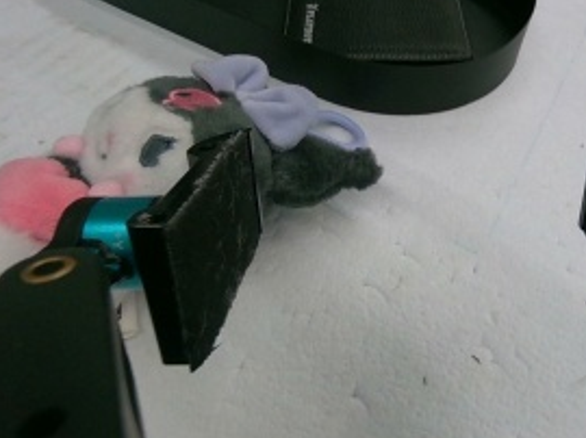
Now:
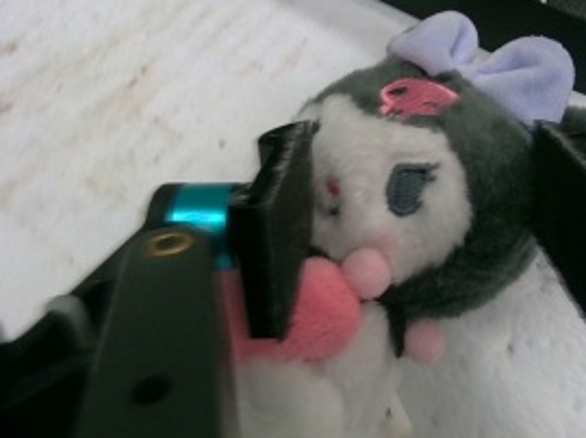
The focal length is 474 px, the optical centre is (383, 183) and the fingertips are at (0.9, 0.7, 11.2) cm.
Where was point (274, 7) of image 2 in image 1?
[106, 45]
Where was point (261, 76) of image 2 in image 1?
[84, 94]
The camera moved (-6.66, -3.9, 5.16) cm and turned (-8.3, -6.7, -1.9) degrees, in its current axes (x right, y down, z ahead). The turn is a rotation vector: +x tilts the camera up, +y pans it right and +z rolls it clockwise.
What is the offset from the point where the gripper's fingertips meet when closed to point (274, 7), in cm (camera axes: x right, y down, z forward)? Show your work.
Same point in image 1: (106, 45)
Lens distortion: small
With the camera's turn undone = (106, 45) rotated by (8.3, 6.7, 1.9) degrees = (169, -31)
Disparity in x = 169 − 274 = -105 px
Pixels from centre = 169 − 383 = -214 px
Depth = (focal length × move right − pixels from centre × move ahead) / disparity = (474 × (-6.66) − (-214) × 5.16) / (-105) = (-3156.84 − (-1104.24)) / (-105) = -2052.6 / (-105) = 19.5 cm
Right of the camera = (x − centre x) × depth / focal length = (274 − 383) × 19.5 / 474 = -4.5 cm
Down from the camera = (y − centre y) × depth / focal length = (7 − 183) × 19.5 / 474 = -7.2 cm
From the fingertips = (right, down, depth) − fingertips = (-4.5, -7.2, 19.5) − (0.9, 0.7, 11.2) = (-5.4, -7.9, 8.3) cm
Is that point where the fingertips would close? no
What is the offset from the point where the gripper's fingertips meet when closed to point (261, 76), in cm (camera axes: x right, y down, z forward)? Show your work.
Same point in image 1: (84, 94)
Lens distortion: small
With the camera's turn undone = (84, 94) rotated by (8.3, 6.7, 1.9) degrees = (151, 20)
Disparity in x = 151 − 261 = -110 px
Pixels from centre = 151 − 383 = -232 px
Depth = (focal length × move right − pixels from centre × move ahead) / disparity = (474 × (-6.66) − (-232) × 5.16) / (-110) = (-3156.84 − (-1197.12)) / (-110) = -1959.72 / (-110) = 17.8 cm
Right of the camera = (x − centre x) × depth / focal length = (261 − 383) × 17.8 / 474 = -4.6 cm
Down from the camera = (y − centre y) × depth / focal length = (76 − 183) × 17.8 / 474 = -4.0 cm
From the fingertips = (right, down, depth) − fingertips = (-4.6, -4.0, 17.8) − (0.9, 0.7, 11.2) = (-5.5, -4.7, 6.6) cm
Is that point where the fingertips would close? no
